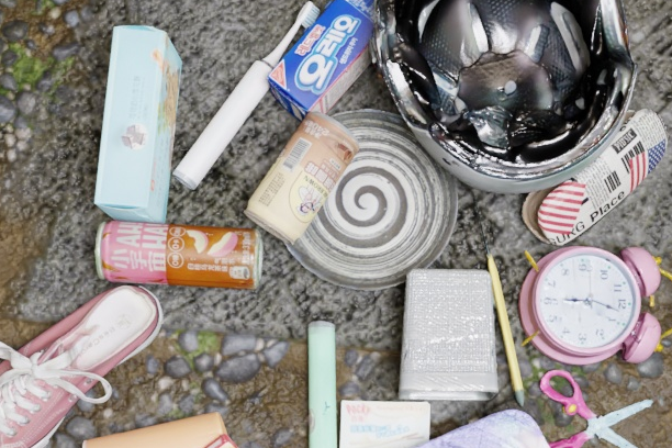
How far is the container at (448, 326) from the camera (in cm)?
94.2
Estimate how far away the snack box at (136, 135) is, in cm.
95.2
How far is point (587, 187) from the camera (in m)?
0.932
